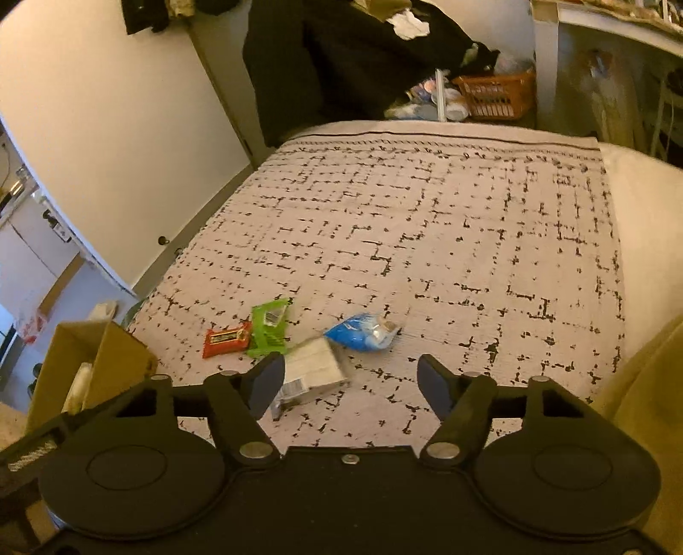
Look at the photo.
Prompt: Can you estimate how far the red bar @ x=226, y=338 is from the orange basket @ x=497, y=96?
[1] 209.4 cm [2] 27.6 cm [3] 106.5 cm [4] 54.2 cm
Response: 4

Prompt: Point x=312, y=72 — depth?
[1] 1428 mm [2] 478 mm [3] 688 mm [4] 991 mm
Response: 2

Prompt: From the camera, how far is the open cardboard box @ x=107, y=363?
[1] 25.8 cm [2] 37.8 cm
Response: 1

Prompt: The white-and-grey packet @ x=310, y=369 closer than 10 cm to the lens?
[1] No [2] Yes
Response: 1

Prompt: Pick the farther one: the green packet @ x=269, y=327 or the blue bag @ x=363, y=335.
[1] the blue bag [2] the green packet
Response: 2

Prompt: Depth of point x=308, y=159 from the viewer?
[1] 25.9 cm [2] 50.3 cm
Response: 2

